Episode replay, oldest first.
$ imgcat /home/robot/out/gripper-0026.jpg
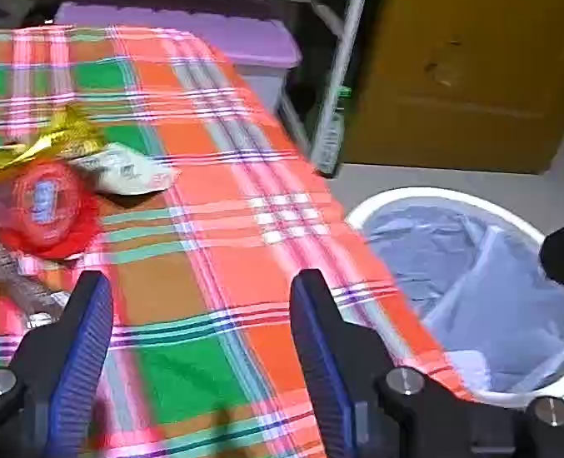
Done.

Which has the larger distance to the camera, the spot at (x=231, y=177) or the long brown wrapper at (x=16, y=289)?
the spot at (x=231, y=177)

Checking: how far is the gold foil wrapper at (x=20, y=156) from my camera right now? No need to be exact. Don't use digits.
two hundred forty-seven millimetres

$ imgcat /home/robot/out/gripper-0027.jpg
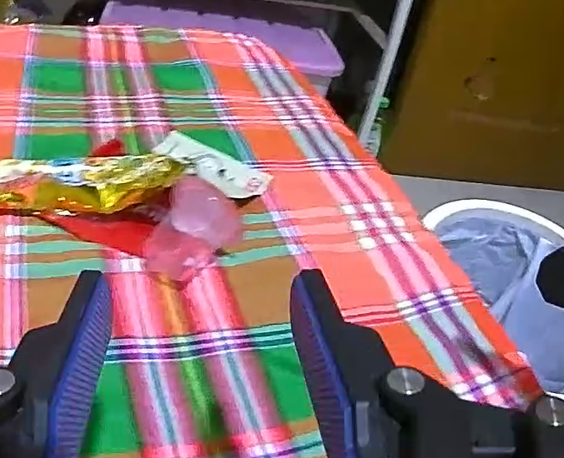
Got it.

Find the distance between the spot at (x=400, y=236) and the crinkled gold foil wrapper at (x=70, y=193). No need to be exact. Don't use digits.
two hundred eleven millimetres

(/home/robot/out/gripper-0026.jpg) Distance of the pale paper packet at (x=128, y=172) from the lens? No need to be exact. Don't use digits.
three hundred twenty-nine millimetres

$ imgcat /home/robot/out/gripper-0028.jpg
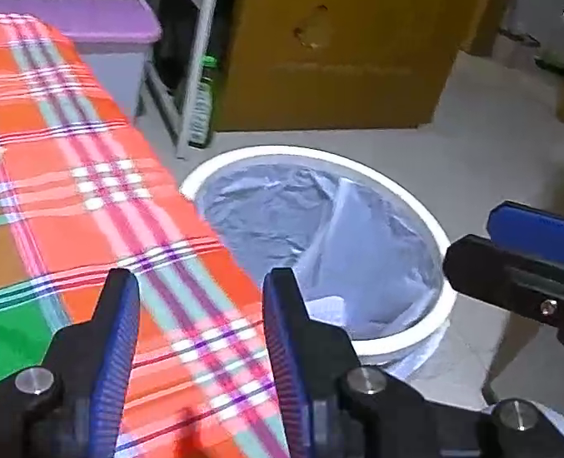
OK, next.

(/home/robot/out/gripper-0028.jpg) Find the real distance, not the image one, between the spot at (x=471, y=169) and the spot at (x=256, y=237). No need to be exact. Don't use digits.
one thousand two hundred ninety-three millimetres

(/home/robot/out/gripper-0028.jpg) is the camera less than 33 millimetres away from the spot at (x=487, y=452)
no

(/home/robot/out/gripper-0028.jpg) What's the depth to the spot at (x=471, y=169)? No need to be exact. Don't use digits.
one thousand six hundred forty-one millimetres

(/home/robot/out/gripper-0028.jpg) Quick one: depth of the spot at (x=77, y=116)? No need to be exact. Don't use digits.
three hundred seventy millimetres

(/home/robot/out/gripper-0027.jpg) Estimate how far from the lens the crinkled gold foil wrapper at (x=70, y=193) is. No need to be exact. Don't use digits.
two hundred sixty-three millimetres

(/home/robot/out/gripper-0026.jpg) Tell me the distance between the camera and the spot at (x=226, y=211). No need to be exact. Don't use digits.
three hundred twenty-three millimetres

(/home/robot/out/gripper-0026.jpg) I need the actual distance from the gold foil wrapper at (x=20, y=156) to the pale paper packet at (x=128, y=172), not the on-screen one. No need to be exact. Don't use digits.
ninety millimetres

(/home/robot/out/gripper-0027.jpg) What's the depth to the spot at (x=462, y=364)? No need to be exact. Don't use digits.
two hundred sixty-nine millimetres

